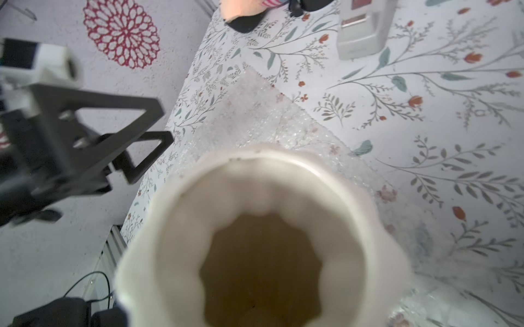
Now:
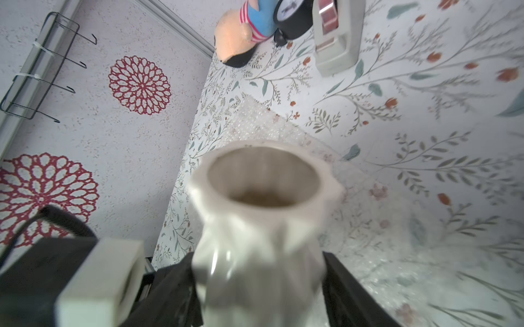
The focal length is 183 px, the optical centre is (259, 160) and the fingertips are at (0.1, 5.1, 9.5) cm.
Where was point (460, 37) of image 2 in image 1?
[507, 40]
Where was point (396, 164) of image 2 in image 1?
[411, 168]
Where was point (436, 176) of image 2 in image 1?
[454, 187]
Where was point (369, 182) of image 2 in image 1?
[379, 183]
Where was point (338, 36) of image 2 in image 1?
[372, 13]
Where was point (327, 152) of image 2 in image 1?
[335, 144]
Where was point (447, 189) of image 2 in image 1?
[464, 203]
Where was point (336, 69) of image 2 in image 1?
[357, 53]
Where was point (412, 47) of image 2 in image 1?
[450, 42]
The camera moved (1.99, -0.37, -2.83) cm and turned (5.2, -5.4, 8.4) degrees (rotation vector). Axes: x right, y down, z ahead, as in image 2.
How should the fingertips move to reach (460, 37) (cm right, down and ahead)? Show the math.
Same point in image 1: (507, 40)
Lens distortion: small
Without the rotation = (507, 40) rotated by (-5.2, 5.4, -8.4) degrees = (521, 10)
Shift in x = 521 - 460 = 61 px
Pixels from centre = 521 - 259 = 262 px
Depth = (focal length · move right - pixels from centre · move ahead) / shift = (183 · 1.99 - 262 · (-2.83)) / 61 = (364.17 - (-741.46)) / 61 = 1105.63 / 61 = 18.1 cm
Right of the camera ≈ 20.0 cm
Down from the camera ≈ -11.4 cm
Offset = (right, down, depth) - fingertips = (20.0, -11.4, 18.1) - (0.1, 5.1, 9.5) = (19.9, -16.5, 8.6) cm
Between the fingers? no
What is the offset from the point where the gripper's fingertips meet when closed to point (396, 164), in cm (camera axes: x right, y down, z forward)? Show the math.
Same point in image 1: (411, 168)
Lens distortion: small
Without the rotation = (411, 168) rotated by (-5.2, 5.4, -8.4) degrees = (444, 160)
Shift in x = 444 - 396 = 48 px
Pixels from centre = 444 - 259 = 185 px
Depth = (focal length · move right - pixels from centre · move ahead) / shift = (183 · 1.99 - 185 · (-2.83)) / 48 = (364.17 - (-523.55)) / 48 = 887.72 / 48 = 18.5 cm
Right of the camera = (x - centre x) · depth / focal length = (396 - 259) · 18.5 / 183 = 13.8 cm
Down from the camera = (y - centre y) · depth / focal length = (164 - 160) · 18.5 / 183 = 0.4 cm
Offset = (right, down, depth) - fingertips = (13.8, 0.4, 18.5) - (0.1, 5.1, 9.5) = (13.7, -4.7, 9.0) cm
Between the fingers? no
